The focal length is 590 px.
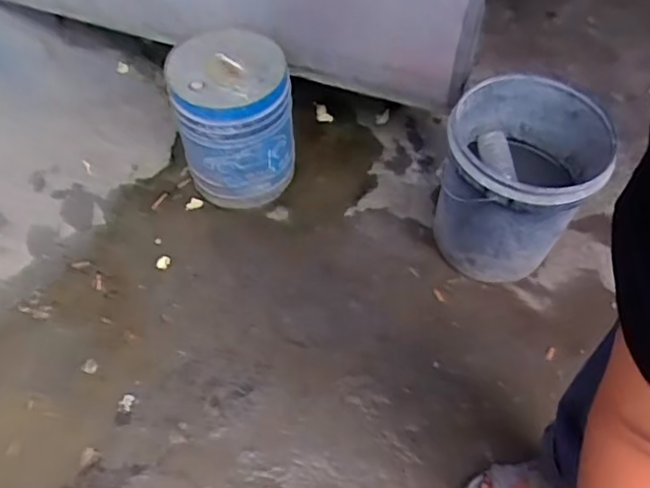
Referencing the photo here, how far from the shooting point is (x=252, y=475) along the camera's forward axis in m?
1.125

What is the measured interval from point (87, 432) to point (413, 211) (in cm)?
89.0

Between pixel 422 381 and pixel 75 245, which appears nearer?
pixel 422 381

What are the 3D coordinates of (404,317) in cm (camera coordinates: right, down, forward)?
(17.9, 16.6, 132.9)

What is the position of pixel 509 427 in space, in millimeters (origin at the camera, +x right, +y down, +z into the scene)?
(367, 365, 1181)

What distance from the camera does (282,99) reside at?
1226mm

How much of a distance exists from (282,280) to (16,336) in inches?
23.31

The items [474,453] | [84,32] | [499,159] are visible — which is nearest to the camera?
[474,453]

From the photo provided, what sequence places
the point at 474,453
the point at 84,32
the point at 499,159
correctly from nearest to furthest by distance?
the point at 474,453 → the point at 499,159 → the point at 84,32

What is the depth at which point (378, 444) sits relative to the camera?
1172mm

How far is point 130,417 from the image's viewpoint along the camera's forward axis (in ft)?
3.918

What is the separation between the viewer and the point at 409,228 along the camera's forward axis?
57.39 inches

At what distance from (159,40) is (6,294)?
766mm

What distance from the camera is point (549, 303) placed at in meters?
1.373

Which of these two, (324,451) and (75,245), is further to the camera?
(75,245)

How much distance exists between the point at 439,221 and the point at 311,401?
53.6 cm

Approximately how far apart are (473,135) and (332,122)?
1.677 ft

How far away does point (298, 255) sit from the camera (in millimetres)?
1355

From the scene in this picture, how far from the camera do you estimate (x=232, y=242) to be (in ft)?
4.726

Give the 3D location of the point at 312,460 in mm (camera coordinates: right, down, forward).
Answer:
(-25, 422, 1153)

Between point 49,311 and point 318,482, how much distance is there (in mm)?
715

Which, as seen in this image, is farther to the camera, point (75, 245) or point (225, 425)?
point (75, 245)

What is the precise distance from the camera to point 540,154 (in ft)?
4.486
